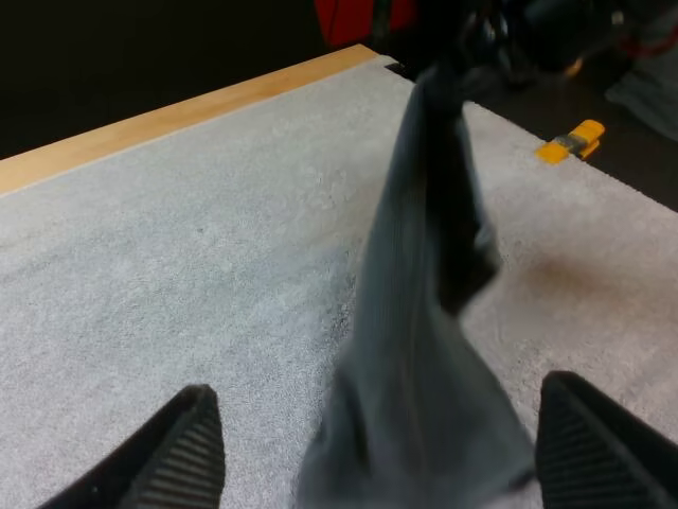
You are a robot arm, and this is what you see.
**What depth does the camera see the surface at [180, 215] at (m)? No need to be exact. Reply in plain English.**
Around 0.58m.

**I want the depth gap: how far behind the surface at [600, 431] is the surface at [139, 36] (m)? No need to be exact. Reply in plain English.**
Looks like 0.81m.

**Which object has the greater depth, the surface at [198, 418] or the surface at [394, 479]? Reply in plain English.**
Farther: the surface at [394, 479]

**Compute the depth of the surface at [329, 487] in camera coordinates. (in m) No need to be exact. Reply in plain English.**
Roughly 0.41m.

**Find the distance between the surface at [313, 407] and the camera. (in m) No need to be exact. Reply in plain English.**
I'd say 0.45m.

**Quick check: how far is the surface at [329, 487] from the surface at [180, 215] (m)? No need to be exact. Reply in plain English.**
It comes to 0.29m.

